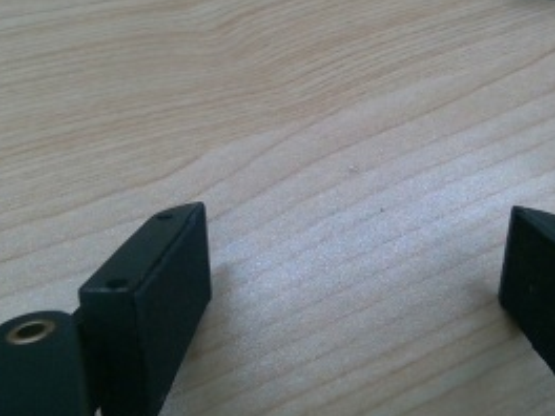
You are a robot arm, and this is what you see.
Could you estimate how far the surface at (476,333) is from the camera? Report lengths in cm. About 10.4 cm
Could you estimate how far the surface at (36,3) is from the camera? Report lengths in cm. About 16.5 cm
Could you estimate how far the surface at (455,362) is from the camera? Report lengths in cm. About 10.1 cm
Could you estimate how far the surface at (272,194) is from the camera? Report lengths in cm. About 12.5 cm
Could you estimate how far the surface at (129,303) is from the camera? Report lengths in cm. About 6.6 cm
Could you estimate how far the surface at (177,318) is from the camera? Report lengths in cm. About 7.9 cm
